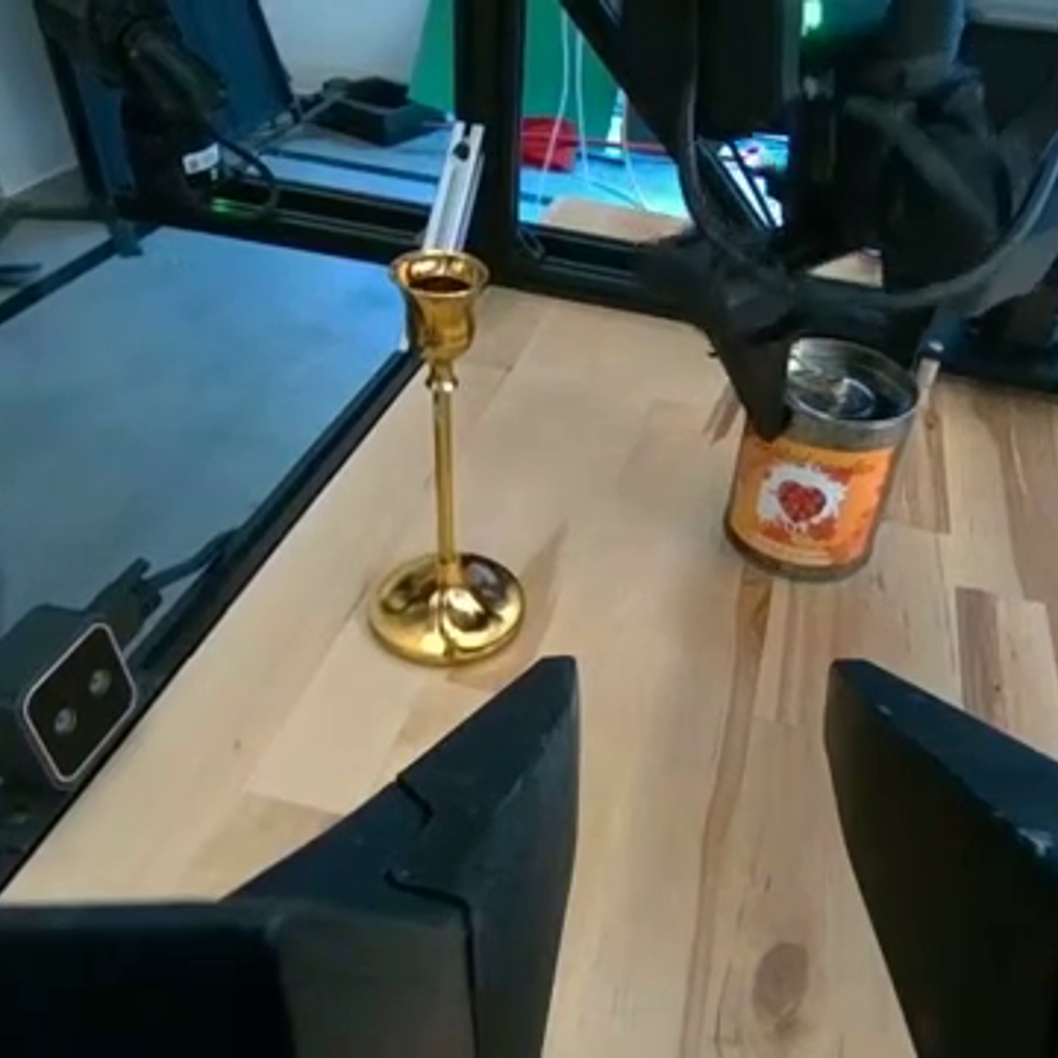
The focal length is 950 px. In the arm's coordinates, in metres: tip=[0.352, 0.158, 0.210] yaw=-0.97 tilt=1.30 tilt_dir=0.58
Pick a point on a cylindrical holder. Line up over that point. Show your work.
Cylindrical holder: at (451, 601)
Spot straight below the gripper: below the picture
Gap right in the picture: about -0.076 m
Gap up in the picture: about 0.232 m
Picture right, in the arm's axes = (cos(yaw), sin(yaw)) = (cos(-0.97), sin(-0.97)) = (0.565, -0.825)
Picture up, in the arm's axes = (-sin(yaw), cos(yaw)) = (0.825, 0.565)
Move = gap right * picture right + gap up * picture up = -0.076 * (0.565, -0.825) + 0.232 * (0.825, 0.565) = (0.148, 0.194) m
Goal = tip + move = (0.352, 0.158) + (0.148, 0.194) = (0.500, 0.352) m
Length of the move = sqrt(0.148^2 + 0.194^2) = 0.244 m
Lined up already (within 0.02 m)? 0.244 >= 0.02, so no
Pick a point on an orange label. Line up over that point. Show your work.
Orange label: at (803, 504)
Spot straight below the gripper: below the picture
Gap right in the picture: about 0.078 m
Gap up in the picture: about 0.280 m
Picture right, in the arm's axes = (cos(yaw), sin(yaw)) = (cos(-0.97), sin(-0.97)) = (0.565, -0.825)
Picture up, in the arm's axes = (-sin(yaw), cos(yaw)) = (0.825, 0.565)
Move = gap right * picture right + gap up * picture up = 0.078 * (0.565, -0.825) + 0.280 * (0.825, 0.565) = (0.275, 0.094) m
Goal = tip + move = (0.352, 0.158) + (0.275, 0.094) = (0.627, 0.252) m
Length of the move = sqrt(0.275^2 + 0.094^2) = 0.291 m
Lined up already (within 0.02 m)? 0.291 >= 0.02, so no
